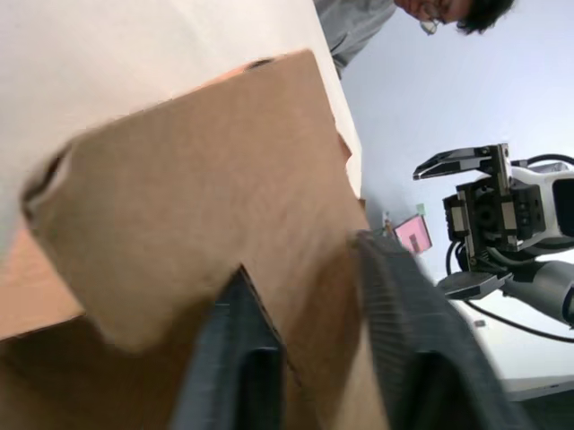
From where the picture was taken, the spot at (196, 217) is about 7.5 cm away.
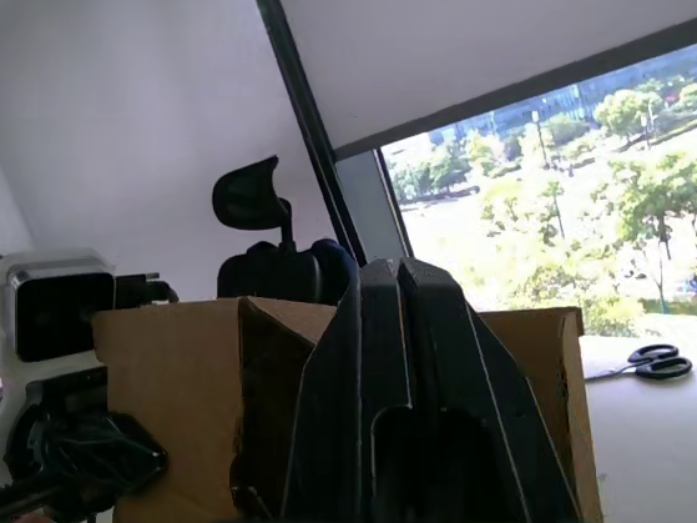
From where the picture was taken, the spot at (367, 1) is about 92.4 cm away.
